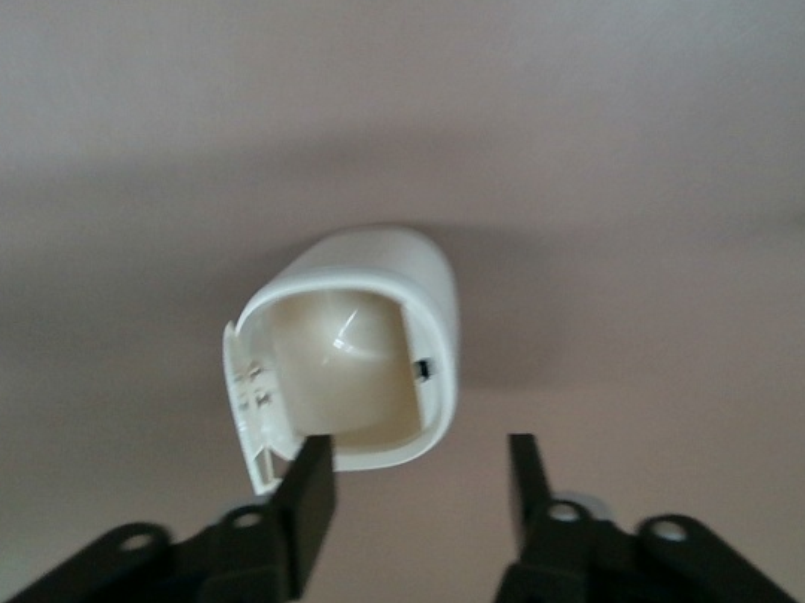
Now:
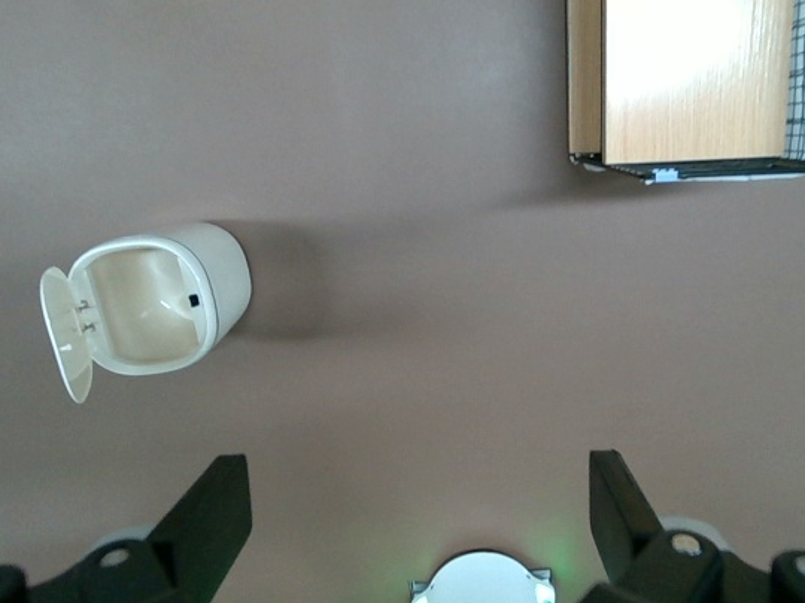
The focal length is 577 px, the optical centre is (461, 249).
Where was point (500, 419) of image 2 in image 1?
[779, 500]
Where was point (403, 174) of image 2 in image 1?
[698, 164]
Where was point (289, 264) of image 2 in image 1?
[513, 287]
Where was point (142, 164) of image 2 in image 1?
[311, 140]
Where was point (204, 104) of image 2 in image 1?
[408, 51]
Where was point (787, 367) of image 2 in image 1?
out of view
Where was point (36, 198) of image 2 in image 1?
[162, 185]
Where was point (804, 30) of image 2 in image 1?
out of view
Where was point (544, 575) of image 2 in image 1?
out of view
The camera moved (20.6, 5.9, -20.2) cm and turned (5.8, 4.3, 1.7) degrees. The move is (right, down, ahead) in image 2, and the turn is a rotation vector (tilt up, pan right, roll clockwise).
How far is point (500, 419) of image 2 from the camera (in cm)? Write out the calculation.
Same point in image 1: (779, 500)
Lens distortion: small
Without the rotation = (779, 500) rotated by (-5.8, -4.3, -1.7) degrees = (747, 552)
Disparity in x = 747 - 500 = 247 px
Pixels from centre = 747 - 461 = 286 px
Depth = (focal length × move right - pixels from centre × move ahead) / disparity = (577 × 20.6 - 286 × (-20.2)) / 247 = (11886.2 - (-5777.2)) / 247 = 17663.4 / 247 = 71.5 cm
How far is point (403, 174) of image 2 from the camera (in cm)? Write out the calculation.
Same point in image 1: (698, 164)
Lens distortion: small
Without the rotation = (698, 164) rotated by (-5.8, -4.3, -1.7) degrees = (645, 218)
Disparity in x = 645 - 403 = 242 px
Pixels from centre = 645 - 461 = 184 px
Depth = (focal length × move right - pixels from centre × move ahead) / disparity = (577 × 20.6 - 184 × (-20.2)) / 242 = (11886.2 - (-3716.8)) / 242 = 15603 / 242 = 64.5 cm
